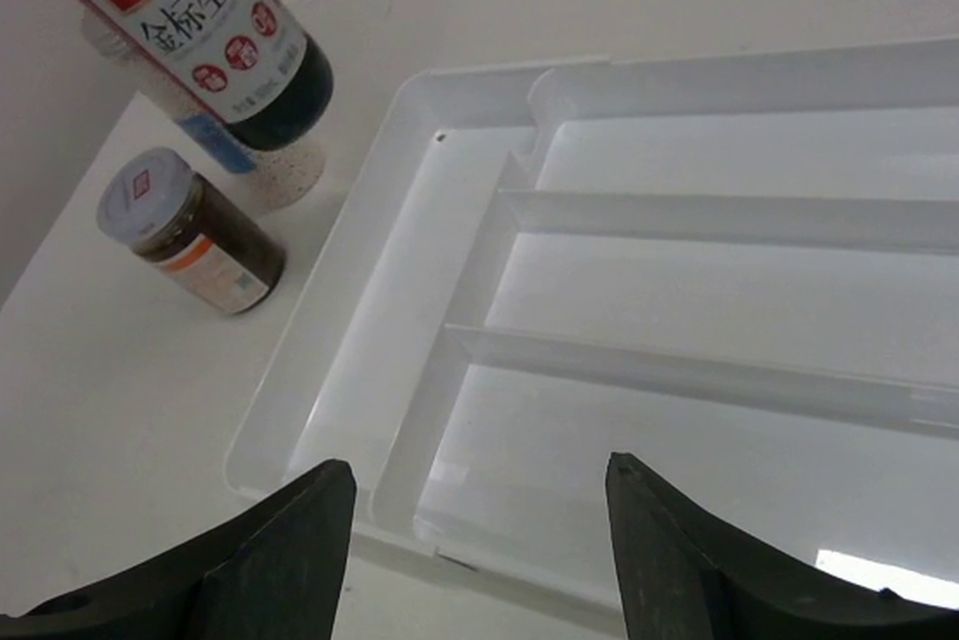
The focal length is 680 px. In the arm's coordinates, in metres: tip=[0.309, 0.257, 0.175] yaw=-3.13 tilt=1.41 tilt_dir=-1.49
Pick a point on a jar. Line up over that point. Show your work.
Jar: at (159, 206)
Where the gripper would land: (643, 605)
Offset right in the image ~ -0.218 m
Offset up in the image ~ 0.215 m
Image right, in the arm's axes = (cos(yaw), sin(yaw)) = (cos(-3.13), sin(-3.13)) = (-1.000, -0.012)
Image up, in the arm's axes = (-sin(yaw), cos(yaw)) = (0.012, -1.000)
Move = offset right * image right + offset up * image up = -0.218 * (-1.000, -0.012) + 0.215 * (0.012, -1.000) = (0.221, -0.212) m
Target = tip + move = (0.309, 0.257) + (0.221, -0.212) = (0.530, 0.045) m
Length of the move = sqrt(0.221**2 + (-0.212)**2) = 0.306 m
Lined up before moving (within 0.02 m)? 0.306 >= 0.02, so no
